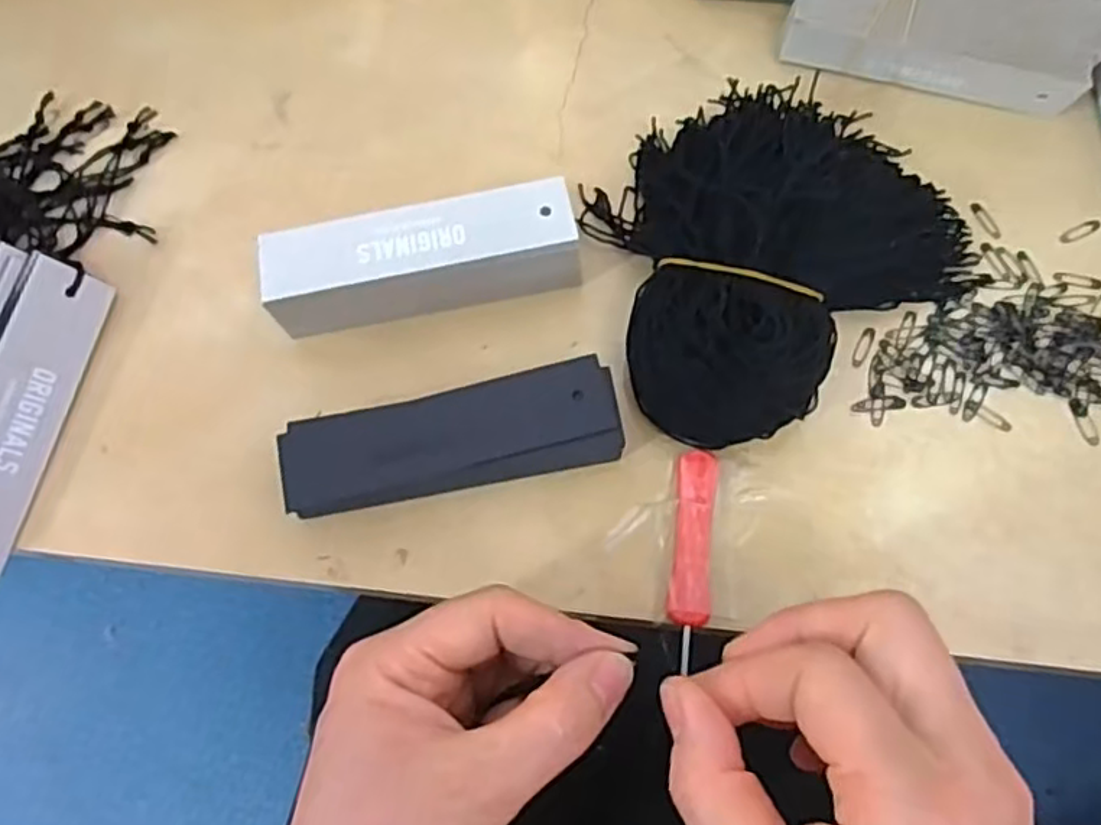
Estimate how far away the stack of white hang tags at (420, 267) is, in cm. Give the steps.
Opposite edges: (259, 291), (578, 229)
True span ≈ 13.6 cm
Apparent span = √((578 - 259)² + (291 - 229)²) = 325 px
Focal length ≈ 800 px
Distance = focal length · true span / apparent span = 800 · 13.6 / 325 = 33.5 cm
